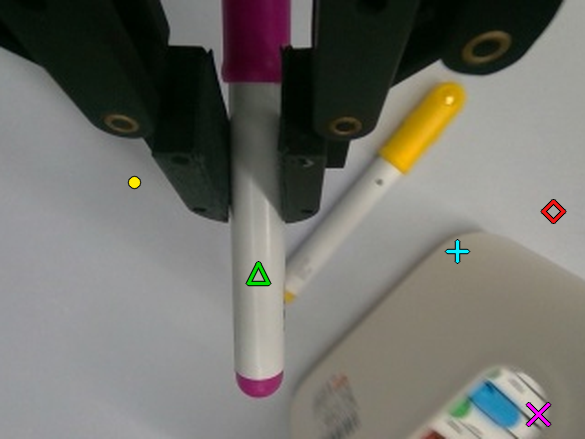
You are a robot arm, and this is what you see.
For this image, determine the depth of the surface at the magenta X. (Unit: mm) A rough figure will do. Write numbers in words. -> two hundred sixty-four millimetres
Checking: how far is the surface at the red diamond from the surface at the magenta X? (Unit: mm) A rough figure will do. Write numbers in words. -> one hundred forty-one millimetres
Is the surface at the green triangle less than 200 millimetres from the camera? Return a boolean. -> true
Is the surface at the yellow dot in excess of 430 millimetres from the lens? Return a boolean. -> false
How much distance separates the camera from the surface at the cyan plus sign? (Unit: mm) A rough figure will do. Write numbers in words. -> two hundred four millimetres
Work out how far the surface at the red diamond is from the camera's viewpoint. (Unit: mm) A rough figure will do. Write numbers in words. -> two hundred twenty-eight millimetres
